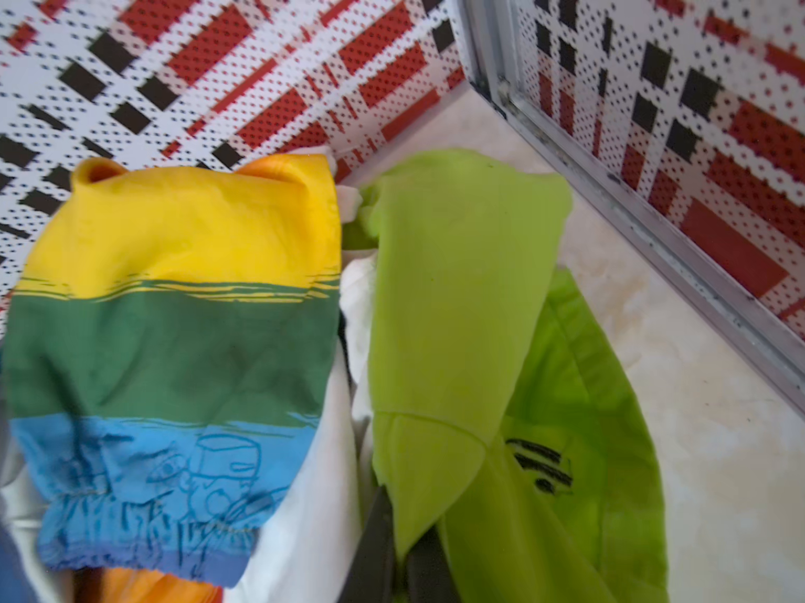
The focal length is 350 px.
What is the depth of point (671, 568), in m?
0.18
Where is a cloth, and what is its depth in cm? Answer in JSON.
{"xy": [123, 599], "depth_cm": 15.0}
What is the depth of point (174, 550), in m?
0.12
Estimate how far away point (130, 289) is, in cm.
13.8
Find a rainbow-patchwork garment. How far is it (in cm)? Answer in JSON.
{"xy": [168, 346], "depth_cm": 13.3}
